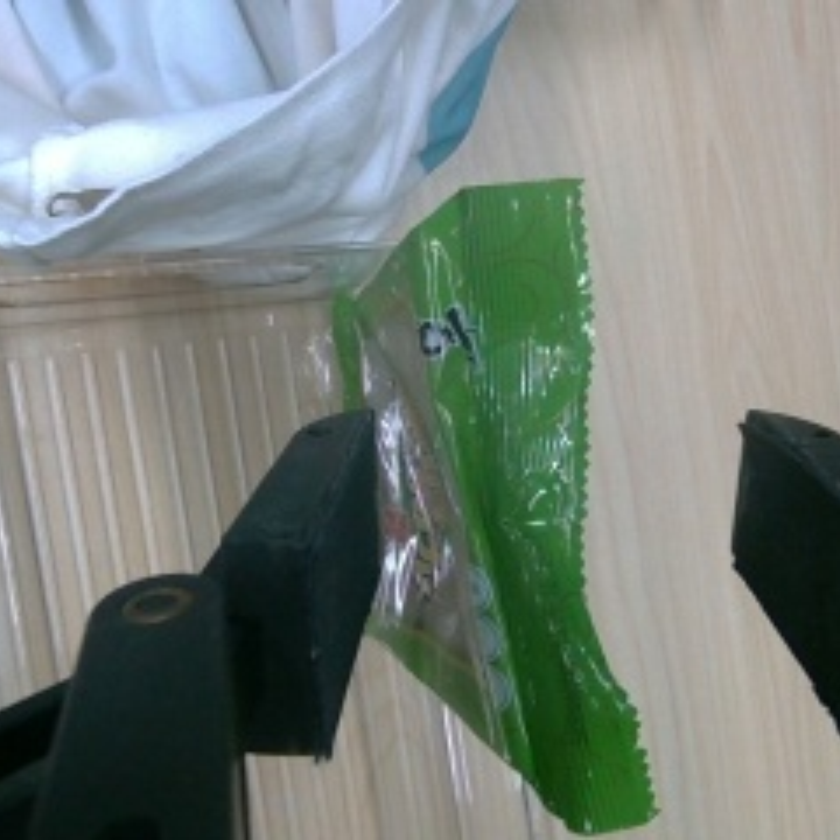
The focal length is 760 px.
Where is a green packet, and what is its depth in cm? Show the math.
Location: (463, 327)
Edge pixels: (448, 202), (519, 771)
Size in the image = √((519 − 448)² + (771 − 202)²) = 573 px
True size ≈ 10.5 cm
Distance from the camera = focal length × true size / size in the image = 760 × 10.5 / 573 = 13.9 cm
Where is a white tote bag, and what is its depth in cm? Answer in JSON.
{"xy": [68, 127], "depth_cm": 18.8}
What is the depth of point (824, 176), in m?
0.341
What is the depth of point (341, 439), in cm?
9.4
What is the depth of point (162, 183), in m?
0.154
